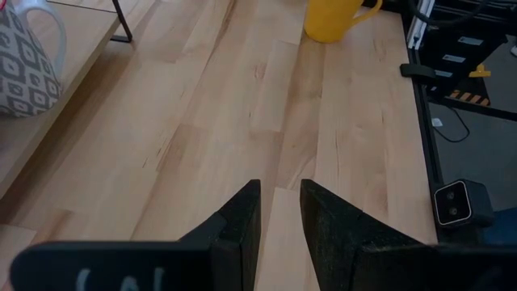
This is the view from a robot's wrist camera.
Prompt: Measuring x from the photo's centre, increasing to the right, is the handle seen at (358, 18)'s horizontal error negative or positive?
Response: positive

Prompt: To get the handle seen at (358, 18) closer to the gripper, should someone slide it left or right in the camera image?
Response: left

